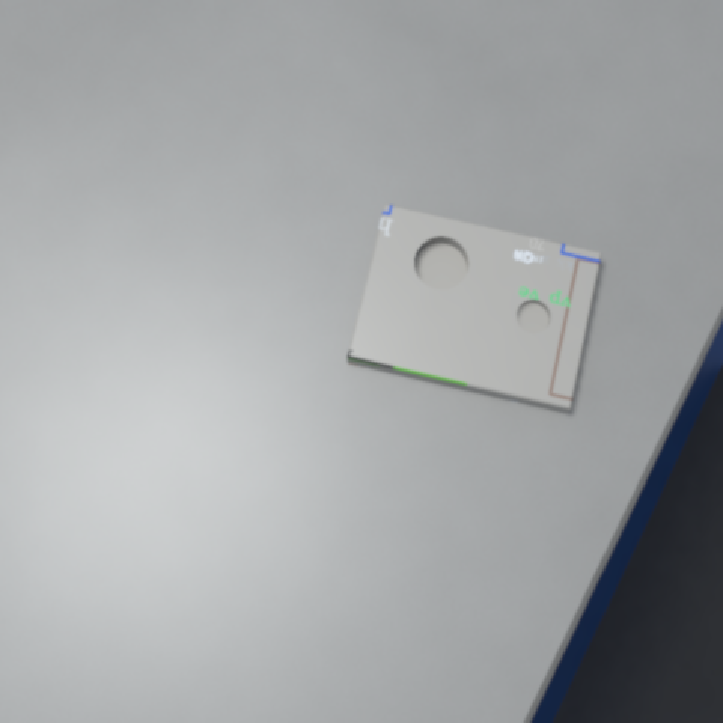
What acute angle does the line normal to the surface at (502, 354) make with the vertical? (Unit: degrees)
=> 0
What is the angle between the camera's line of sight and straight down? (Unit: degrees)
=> 11
